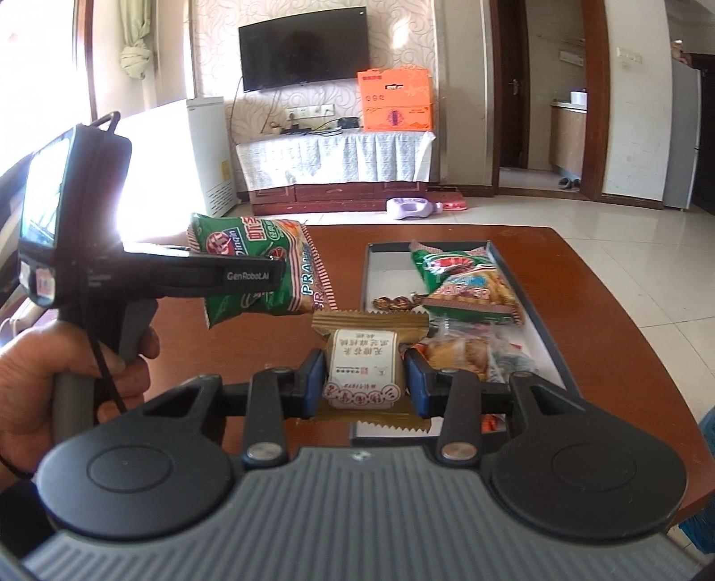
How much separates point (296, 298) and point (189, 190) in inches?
78.18

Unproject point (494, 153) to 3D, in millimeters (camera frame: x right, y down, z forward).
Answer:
(928, -874, 2109)

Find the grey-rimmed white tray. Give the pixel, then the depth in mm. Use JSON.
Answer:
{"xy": [548, 342], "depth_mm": 254}

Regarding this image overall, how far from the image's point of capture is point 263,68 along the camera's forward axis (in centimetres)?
191.5

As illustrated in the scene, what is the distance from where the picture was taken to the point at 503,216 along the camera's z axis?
6.180ft

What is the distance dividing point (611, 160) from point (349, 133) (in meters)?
2.06

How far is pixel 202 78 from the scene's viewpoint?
203.4 centimetres

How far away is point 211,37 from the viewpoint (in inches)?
73.23

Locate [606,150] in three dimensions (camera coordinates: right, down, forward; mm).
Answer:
(1915, -993, 1953)

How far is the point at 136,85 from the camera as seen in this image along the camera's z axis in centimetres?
195.7

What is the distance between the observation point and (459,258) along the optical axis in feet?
1.12

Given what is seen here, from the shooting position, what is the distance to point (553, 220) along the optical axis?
1.84m

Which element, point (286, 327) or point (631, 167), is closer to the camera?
point (286, 327)

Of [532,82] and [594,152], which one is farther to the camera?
[532,82]

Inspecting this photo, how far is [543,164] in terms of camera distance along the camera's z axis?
3162mm

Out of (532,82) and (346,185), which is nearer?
(346,185)

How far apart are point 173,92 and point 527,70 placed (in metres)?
3.40

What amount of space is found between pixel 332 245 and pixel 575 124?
10.165ft

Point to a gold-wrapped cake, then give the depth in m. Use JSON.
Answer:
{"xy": [364, 353], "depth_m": 0.118}
